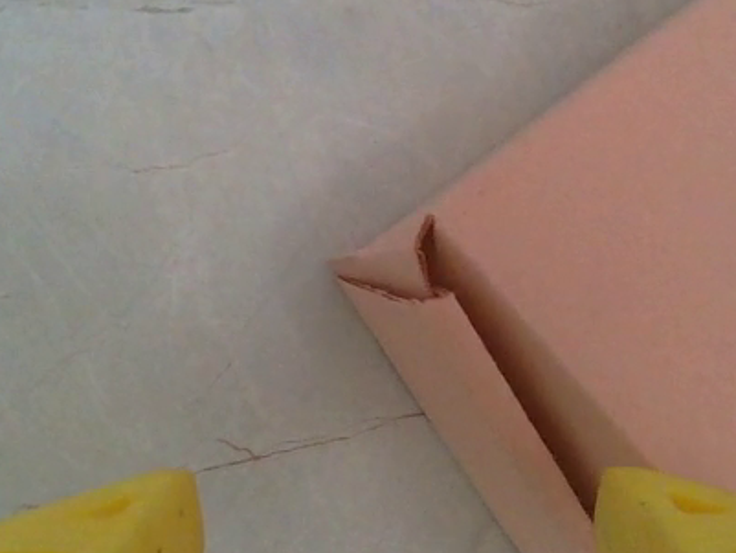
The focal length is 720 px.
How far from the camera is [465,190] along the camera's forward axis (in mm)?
103

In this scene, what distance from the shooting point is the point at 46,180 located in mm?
117

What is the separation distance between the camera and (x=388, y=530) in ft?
0.470

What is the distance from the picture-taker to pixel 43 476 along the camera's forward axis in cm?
11.9

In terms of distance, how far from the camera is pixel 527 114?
152mm

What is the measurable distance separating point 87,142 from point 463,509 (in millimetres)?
101

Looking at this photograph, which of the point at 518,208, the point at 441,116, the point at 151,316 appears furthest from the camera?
the point at 441,116

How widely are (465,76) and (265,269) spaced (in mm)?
57

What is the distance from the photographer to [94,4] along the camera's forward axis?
118 millimetres

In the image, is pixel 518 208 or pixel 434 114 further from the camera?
pixel 434 114

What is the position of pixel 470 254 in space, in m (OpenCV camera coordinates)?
(0.015, -0.003, 0.101)

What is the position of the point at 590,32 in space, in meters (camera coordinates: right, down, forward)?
(0.050, -0.055, 0.158)

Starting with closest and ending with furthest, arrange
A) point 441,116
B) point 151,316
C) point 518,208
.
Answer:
point 518,208 < point 151,316 < point 441,116

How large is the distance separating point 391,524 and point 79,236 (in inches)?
3.13

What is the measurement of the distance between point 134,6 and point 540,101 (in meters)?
0.084

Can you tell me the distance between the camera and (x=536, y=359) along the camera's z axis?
10.4 cm

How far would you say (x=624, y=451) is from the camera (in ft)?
0.342

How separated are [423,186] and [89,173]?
62mm

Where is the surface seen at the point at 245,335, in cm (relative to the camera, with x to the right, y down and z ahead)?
(-2.2, 1.0, 13.1)

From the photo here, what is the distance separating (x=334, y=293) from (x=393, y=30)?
5.3 centimetres

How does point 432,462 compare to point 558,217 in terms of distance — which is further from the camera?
point 432,462

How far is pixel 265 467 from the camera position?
5.24 inches

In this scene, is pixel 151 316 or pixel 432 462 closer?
pixel 151 316
